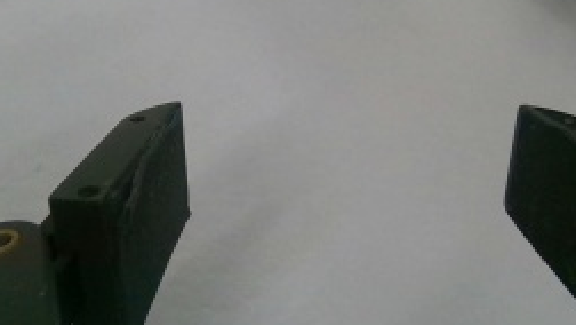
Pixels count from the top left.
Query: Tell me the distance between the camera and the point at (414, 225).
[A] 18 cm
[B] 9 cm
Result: [A] 18 cm
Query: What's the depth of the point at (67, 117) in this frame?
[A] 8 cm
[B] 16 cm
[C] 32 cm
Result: [B] 16 cm
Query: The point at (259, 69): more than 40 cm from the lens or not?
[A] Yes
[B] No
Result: [B] No
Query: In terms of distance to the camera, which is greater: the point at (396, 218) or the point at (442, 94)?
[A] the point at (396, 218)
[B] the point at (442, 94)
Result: [B] the point at (442, 94)
